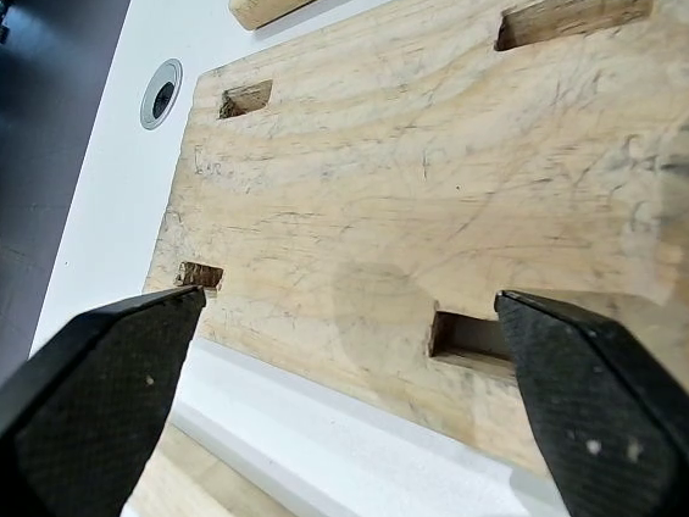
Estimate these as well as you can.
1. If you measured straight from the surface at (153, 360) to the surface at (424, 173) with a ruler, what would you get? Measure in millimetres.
91 millimetres
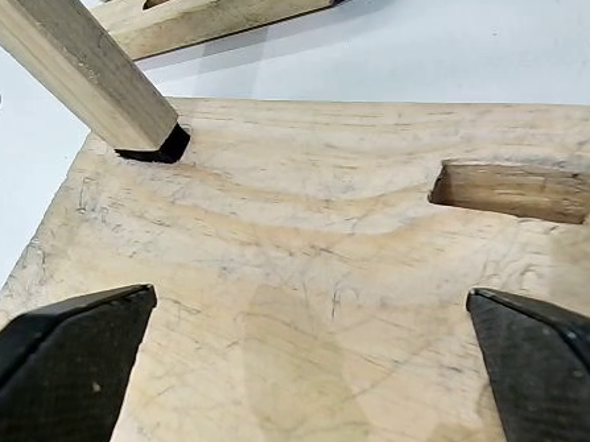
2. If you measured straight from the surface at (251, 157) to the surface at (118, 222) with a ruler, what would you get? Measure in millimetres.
63 millimetres
